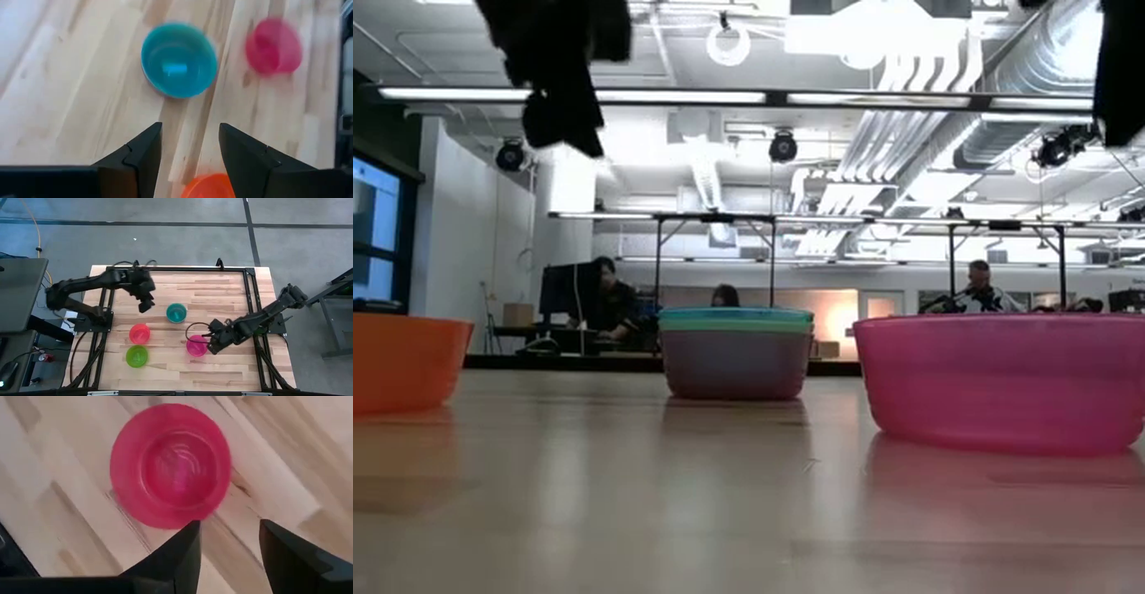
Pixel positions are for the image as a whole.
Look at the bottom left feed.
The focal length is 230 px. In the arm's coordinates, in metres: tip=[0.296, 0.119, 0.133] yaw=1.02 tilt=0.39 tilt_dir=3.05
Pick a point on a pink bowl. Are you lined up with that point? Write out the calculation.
Pink bowl: at (170, 465)
Where the gripper would land: (243, 505)
Error right in the picture ≈ -0.083 m
Error up in the picture ≈ 0.044 m
Picture right, in the arm's axes = (cos(yaw), sin(yaw)) = (cos(1.02), sin(1.02)) = (0.523, 0.852)
Picture up, in the arm's axes = (-sin(yaw), cos(yaw)) = (-0.852, 0.523)
Move = error right × picture right + error up × picture up = -0.083 × (0.523, 0.852) + 0.044 × (-0.852, 0.523) = (-0.081, -0.048) m
Target = tip + move = (0.296, 0.119) + (-0.081, -0.048) = (0.215, 0.071) m
Length of the move = √((-0.081)² + (-0.048)²) = 0.094 m
Lined up (within 0.02 m)? 0.094 ≥ 0.02, so no
